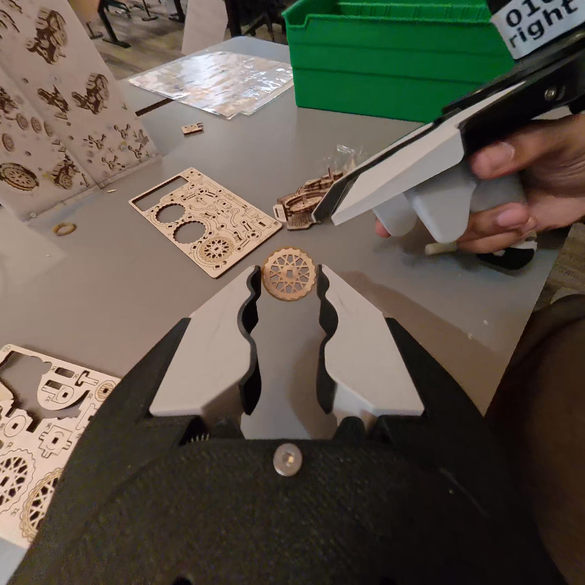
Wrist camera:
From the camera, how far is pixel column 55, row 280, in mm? 233 millimeters
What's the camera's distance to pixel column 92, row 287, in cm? 22.7 centimeters
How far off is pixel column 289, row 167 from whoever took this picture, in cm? 30.9 centimeters
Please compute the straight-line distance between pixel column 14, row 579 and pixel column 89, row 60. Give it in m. 0.408 meters
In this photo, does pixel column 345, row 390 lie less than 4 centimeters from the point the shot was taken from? No
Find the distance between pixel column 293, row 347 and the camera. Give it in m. 0.188 meters
